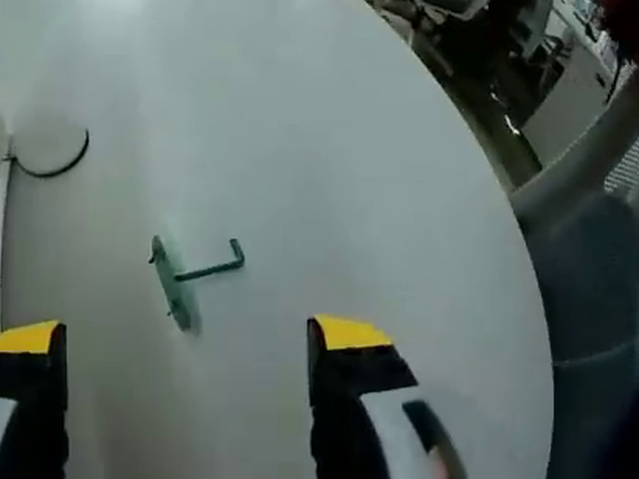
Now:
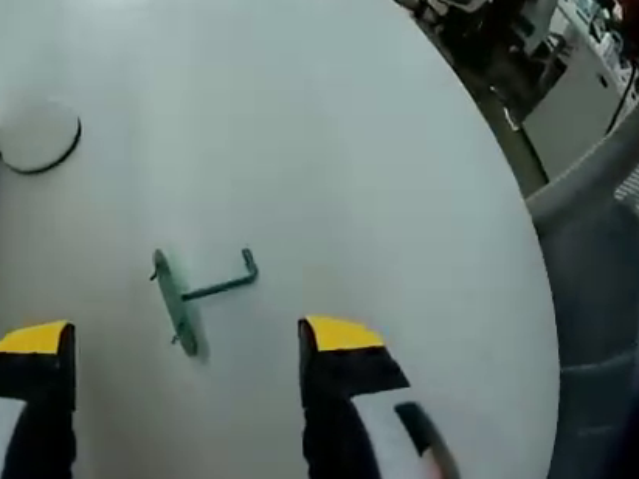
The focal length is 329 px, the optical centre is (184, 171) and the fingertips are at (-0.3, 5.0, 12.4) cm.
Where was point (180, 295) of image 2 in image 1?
[174, 276]
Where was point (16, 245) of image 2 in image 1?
[31, 240]
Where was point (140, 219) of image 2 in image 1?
[142, 212]
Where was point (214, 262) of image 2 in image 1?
[206, 248]
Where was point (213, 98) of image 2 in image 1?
[208, 107]
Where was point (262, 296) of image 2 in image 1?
[250, 279]
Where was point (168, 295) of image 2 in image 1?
[164, 277]
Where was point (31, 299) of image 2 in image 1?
[44, 287]
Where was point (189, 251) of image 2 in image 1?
[184, 239]
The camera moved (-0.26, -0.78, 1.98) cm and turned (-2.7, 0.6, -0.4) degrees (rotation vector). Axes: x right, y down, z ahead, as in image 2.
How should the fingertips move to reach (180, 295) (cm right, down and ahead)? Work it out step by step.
In image 1: (174, 276)
Lens distortion: small
Corrected for the turn = (174, 276) rotated by (2.7, -0.6, 0.4) degrees = (170, 259)
Parallax in y = 259 - 295 = -36 px
Pixels from centre = 259 - 171 = 88 px
Depth = (focal length * move down - pixels from centre * move ahead) / parallax = (329 * (-0.78) - 88 * 1.98) / (-36) = (-256.62 - 174.24) / (-36) = -430.86 / (-36) = 12.0 cm
Right of the camera ≈ -0.1 cm
Down from the camera ≈ 4.8 cm
Offset = (right, down, depth) - fingertips = (-0.1, 4.8, 12.0) - (-0.3, 5.0, 12.4) = (0.2, -0.2, -0.4) cm
Between the fingers? yes
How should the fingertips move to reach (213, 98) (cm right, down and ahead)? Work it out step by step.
In image 1: (208, 107)
Lens distortion: small
Corrected for the turn = (208, 107) rotated by (2.7, -0.6, 0.4) degrees = (205, 91)
Parallax in x = 205 - 213 = -8 px, too small to triangulate
Depth ≈ 18.7 cm
Right of the camera = (x - centre x) * depth / focal length = (213 - 184) * 18.7 / 329 = 1.6 cm
Down from the camera = (y - centre y) * depth / focal length = (98 - 171) * 18.7 / 329 = -4.1 cm
Offset = (right, down, depth) - fingertips = (1.6, -4.1, 18.7) - (-0.3, 5.0, 12.4) = (1.9, -9.1, 6.3) cm
Between the fingers? no
